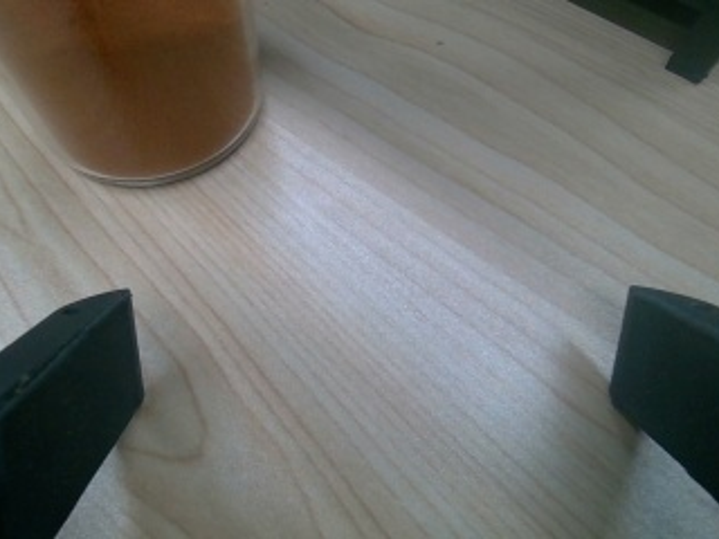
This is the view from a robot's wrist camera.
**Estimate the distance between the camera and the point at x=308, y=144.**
11.1 cm

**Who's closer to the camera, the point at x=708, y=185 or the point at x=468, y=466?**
the point at x=468, y=466

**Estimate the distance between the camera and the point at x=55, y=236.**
9.6 cm

